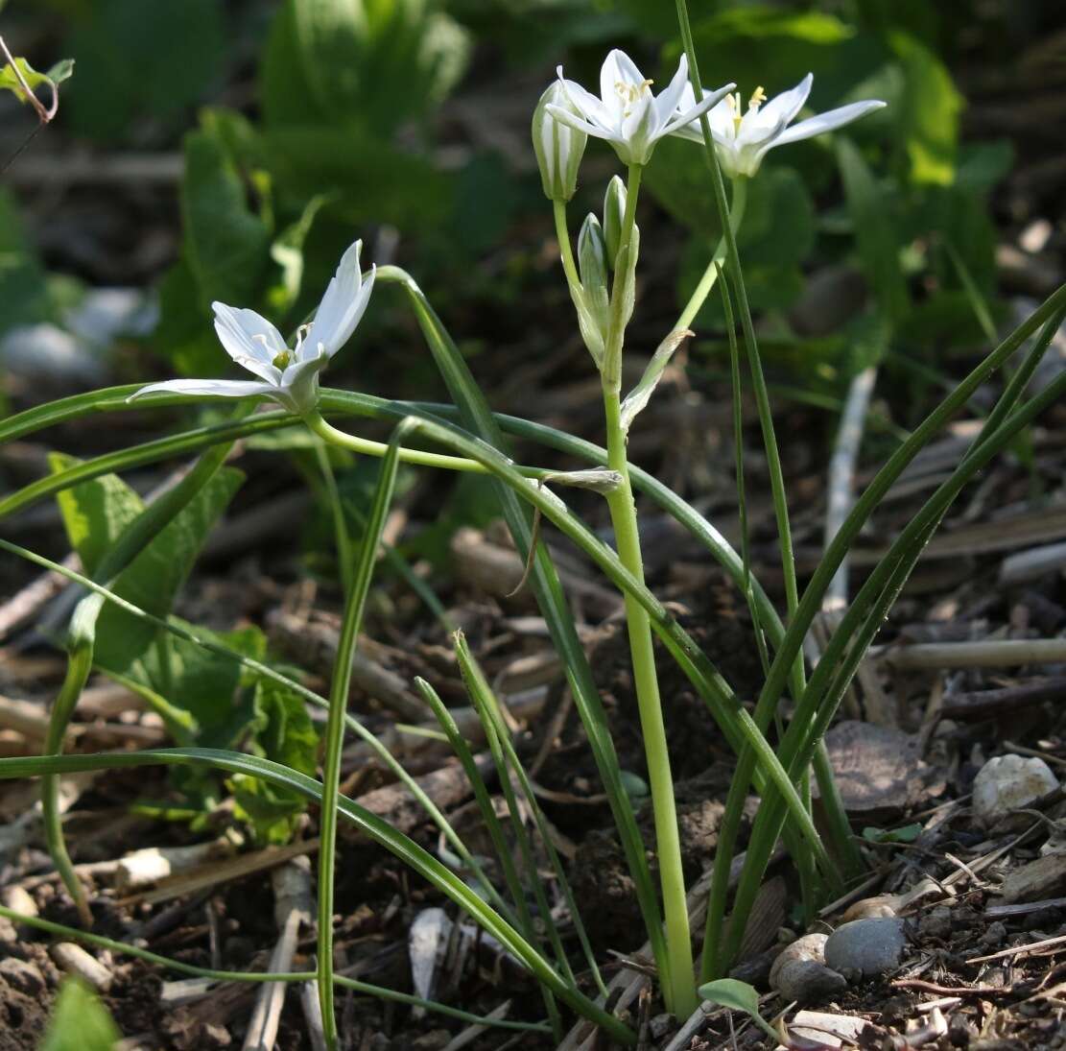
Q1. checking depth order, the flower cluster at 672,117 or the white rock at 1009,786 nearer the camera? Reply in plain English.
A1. The flower cluster is closest.

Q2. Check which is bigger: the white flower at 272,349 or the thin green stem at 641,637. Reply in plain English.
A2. The thin green stem, by longest dimension.

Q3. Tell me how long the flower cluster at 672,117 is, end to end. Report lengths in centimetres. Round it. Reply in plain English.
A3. I'd guess 6 centimetres.

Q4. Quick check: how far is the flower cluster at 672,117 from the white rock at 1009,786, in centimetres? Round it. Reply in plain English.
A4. Roughly 16 centimetres.

